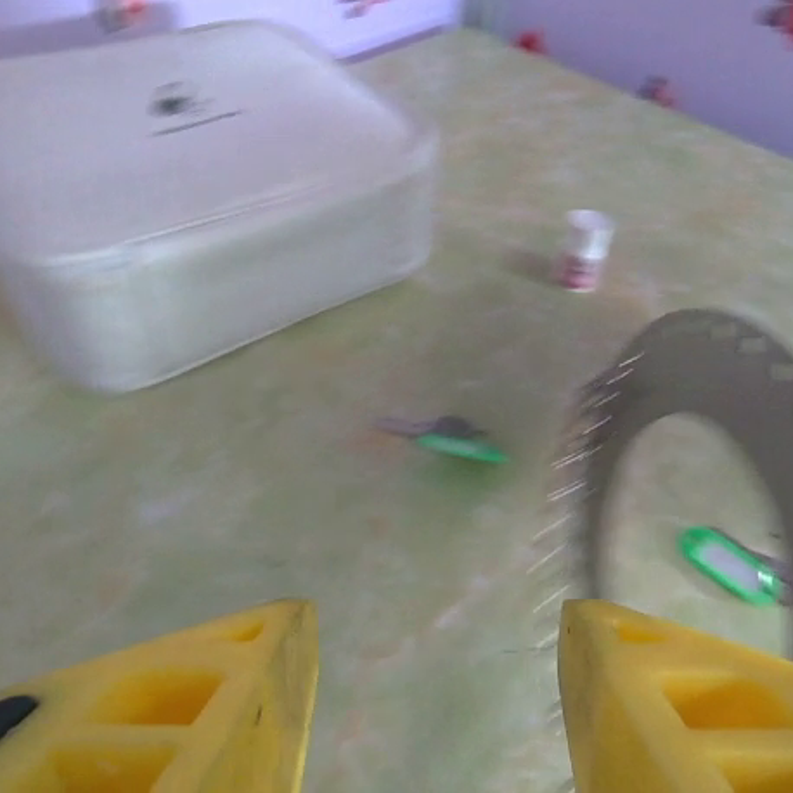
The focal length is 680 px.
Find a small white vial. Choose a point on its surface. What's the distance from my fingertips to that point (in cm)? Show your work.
Where the fingertips would meet: pixel (437, 589), depth ≈ 9.5 cm
Small white vial: pixel (587, 248), depth ≈ 44.5 cm
Ahead = object depth - fingertip depth = 44.5 - 9.5 = 35.0 cm
Right of the fingertips ≈ 10.2 cm
Down from the fingertips ≈ -11.4 cm
Total distance = √(ahead² + right² + down²) = √(35.0² + 10.2² + (-11.4)²) = 38.2 cm
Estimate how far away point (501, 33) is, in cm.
83.3
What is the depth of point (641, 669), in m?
0.070
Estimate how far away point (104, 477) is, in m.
0.336
